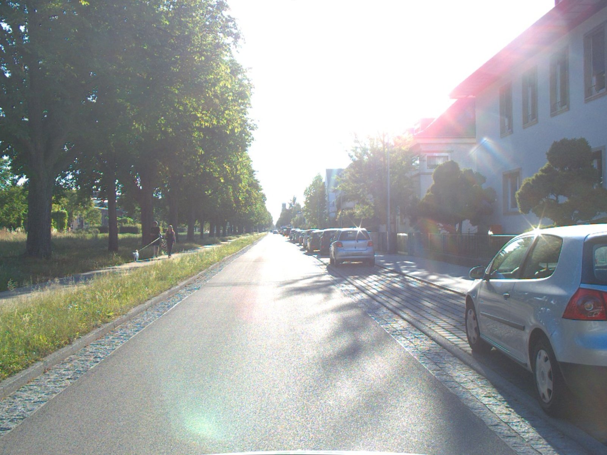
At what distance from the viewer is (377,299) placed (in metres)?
13.7

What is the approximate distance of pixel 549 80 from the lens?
21.8 metres

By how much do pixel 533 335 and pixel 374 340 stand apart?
317 cm

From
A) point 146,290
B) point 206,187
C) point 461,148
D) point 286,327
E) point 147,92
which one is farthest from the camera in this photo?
point 206,187

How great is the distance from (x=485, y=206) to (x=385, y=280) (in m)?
10.5

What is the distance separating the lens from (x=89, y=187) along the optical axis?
38.3 m

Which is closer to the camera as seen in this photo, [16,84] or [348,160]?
[16,84]

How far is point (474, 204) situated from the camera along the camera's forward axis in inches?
1025

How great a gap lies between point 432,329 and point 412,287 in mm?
6626

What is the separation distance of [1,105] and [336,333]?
16.2 meters

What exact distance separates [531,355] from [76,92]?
20078mm

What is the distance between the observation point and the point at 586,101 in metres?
19.2

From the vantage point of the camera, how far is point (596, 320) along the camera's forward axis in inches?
180

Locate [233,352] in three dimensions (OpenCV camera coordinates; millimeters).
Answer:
(-856, 1462, 7495)

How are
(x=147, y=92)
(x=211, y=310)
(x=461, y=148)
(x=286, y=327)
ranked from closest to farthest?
(x=286, y=327), (x=211, y=310), (x=147, y=92), (x=461, y=148)

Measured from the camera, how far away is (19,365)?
20.7 ft

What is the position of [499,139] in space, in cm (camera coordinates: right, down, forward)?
(849, -365, 2678)

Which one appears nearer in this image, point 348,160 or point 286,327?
point 286,327

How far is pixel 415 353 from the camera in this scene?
758 cm

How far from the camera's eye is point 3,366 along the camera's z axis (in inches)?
245

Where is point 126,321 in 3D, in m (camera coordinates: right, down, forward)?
(-3.00, 1.53, 10.36)

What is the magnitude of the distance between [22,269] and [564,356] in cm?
1762

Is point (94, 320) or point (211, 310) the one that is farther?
point (211, 310)
